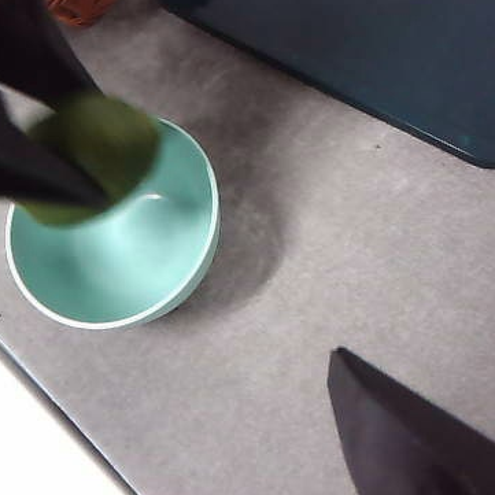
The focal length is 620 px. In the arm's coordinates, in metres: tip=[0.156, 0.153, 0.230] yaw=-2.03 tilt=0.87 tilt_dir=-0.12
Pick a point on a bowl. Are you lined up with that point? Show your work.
Bowl: at (135, 266)
Going straight down, the gripper lands at: (315, 453)
Gap right in the image ≈ -0.092 m
Gap up in the image ≈ 0.104 m
Image right, in the arm's axes = (cos(yaw), sin(yaw)) = (cos(-2.03), sin(-2.03)) = (-0.443, -0.896)
Image up, in the arm's axes = (-sin(yaw), cos(yaw)) = (0.896, -0.443)
Move = gap right * image right + gap up * image up = -0.092 * (-0.443, -0.896) + 0.104 * (0.896, -0.443) = (0.134, 0.036) m
New position = tip + move = (0.156, 0.153) + (0.134, 0.036) = (0.290, 0.189) m
Length of the move = sqrt(0.134^2 + 0.036^2) = 0.139 m
Lined up (within 0.02 m)? 0.139 >= 0.02, so no
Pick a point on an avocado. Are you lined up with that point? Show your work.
Avocado: at (93, 157)
Going straight down, the gripper lands at: (315, 453)
Gap right in the image ≈ -0.059 m
Gap up in the image ≈ 0.105 m
Image right, in the arm's axes = (cos(yaw), sin(yaw)) = (cos(-2.03), sin(-2.03)) = (-0.443, -0.896)
Image up, in the arm's axes = (-sin(yaw), cos(yaw)) = (0.896, -0.443)
Move = gap right * image right + gap up * image up = -0.059 * (-0.443, -0.896) + 0.105 * (0.896, -0.443) = (0.120, 0.006) m
New position = tip + move = (0.156, 0.153) + (0.120, 0.006) = (0.276, 0.159) m
Length of the move = sqrt(0.120^2 + 0.006^2) = 0.120 m
Lined up (within 0.02 m)? 0.120 >= 0.02, so no
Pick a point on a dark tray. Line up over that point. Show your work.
Dark tray: at (394, 18)
Going straight down, the gripper lands at: (315, 453)
Gap right in the image ≈ 0.071 m
Gap up in the image ≈ 0.238 m
Image right, in the arm's axes = (cos(yaw), sin(yaw)) = (cos(-2.03), sin(-2.03)) = (-0.443, -0.896)
Image up, in the arm's axes = (-sin(yaw), cos(yaw)) = (0.896, -0.443)
Move = gap right * image right + gap up * image up = 0.071 * (-0.443, -0.896) + 0.238 * (0.896, -0.443) = (0.182, -0.169) m
New position = tip + move = (0.156, 0.153) + (0.182, -0.169) = (0.338, -0.016) m
Length of the move = sqrt(0.182^2 + (-0.169)^2) = 0.248 m
Lined up before the move (within 0.02 m)? 0.248 >= 0.02, so no
